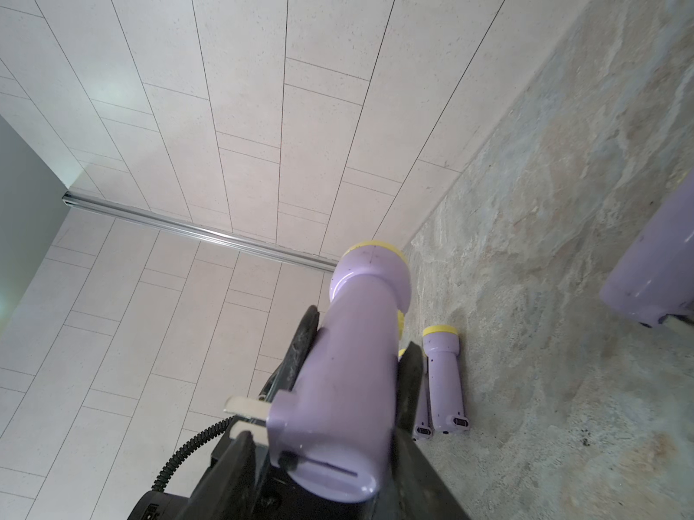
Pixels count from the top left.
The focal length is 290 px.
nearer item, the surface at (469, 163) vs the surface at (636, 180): surface at (636, 180)
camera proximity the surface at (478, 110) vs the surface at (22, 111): surface at (478, 110)
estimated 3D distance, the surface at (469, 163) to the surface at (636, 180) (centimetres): 32.1
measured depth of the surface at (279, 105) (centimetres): 50.9
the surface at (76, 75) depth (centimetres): 49.6
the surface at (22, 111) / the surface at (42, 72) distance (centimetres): 15.6
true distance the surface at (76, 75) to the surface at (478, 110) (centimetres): 69.2
